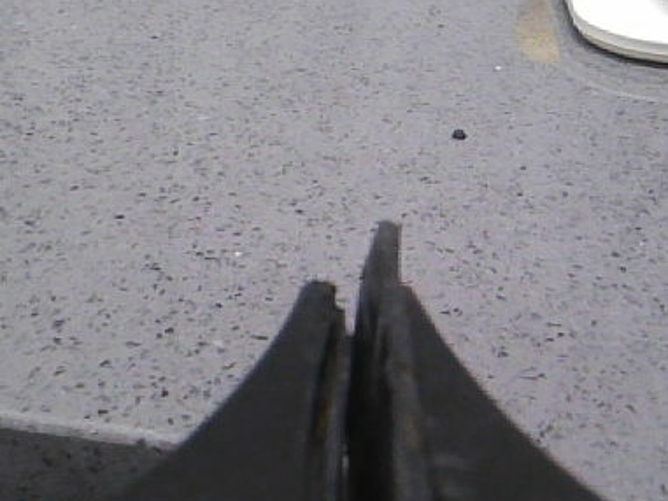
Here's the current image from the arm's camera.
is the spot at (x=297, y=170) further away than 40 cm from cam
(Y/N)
N.
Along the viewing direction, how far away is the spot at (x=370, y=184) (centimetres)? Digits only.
29.1
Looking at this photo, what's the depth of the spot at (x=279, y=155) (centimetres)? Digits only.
30.2
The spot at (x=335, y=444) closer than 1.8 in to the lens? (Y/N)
N.
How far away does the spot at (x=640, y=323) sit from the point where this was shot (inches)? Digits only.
9.6
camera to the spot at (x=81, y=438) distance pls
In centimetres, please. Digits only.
19.3
